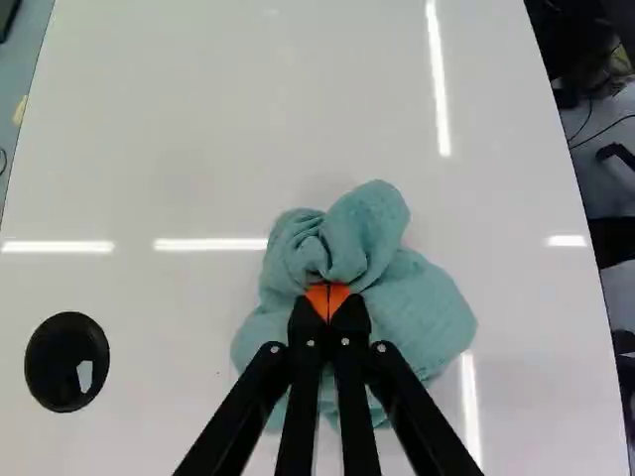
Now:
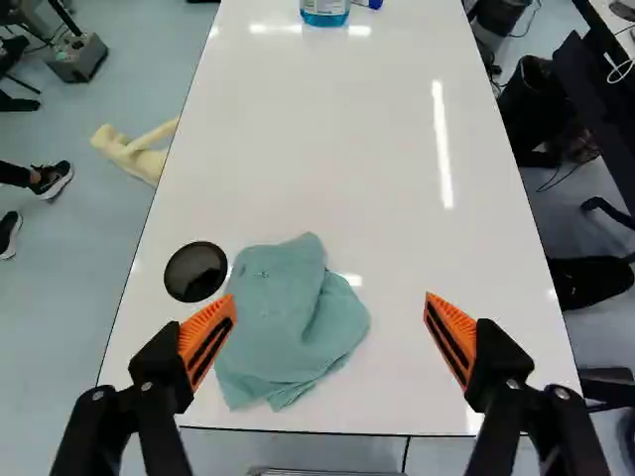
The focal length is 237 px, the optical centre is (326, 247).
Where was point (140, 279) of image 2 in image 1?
out of view
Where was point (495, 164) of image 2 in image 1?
[533, 139]
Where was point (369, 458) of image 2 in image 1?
hidden
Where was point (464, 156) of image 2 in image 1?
[485, 127]
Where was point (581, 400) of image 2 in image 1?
on the gripper
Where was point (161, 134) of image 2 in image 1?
hidden
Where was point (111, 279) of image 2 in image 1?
hidden
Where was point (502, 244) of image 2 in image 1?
[540, 281]
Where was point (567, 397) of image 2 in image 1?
on the gripper
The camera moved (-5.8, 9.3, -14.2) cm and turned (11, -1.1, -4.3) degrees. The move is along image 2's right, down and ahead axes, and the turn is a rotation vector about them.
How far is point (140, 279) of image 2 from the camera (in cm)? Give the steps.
Match in image 1: out of view, so can't triangulate
Estimated depth ≈ 32.5 cm
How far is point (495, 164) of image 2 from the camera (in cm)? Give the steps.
Match in image 1: (533, 139)
Lens distortion: small
Without the rotation = (533, 139) rotated by (-11, 1.1, 4.3) degrees = (534, 204)
Disparity in y = 204 - 164 = 40 px
Pixels from centre = 204 - 247 = -43 px
Depth = (focal length × move down - pixels from centre × move ahead) / disparity = (237 × 9.3 - (-43) × (-14.2)) / 40 = (2204.1 - 610.6) / 40 = 1593.5 / 40 = 39.8 cm
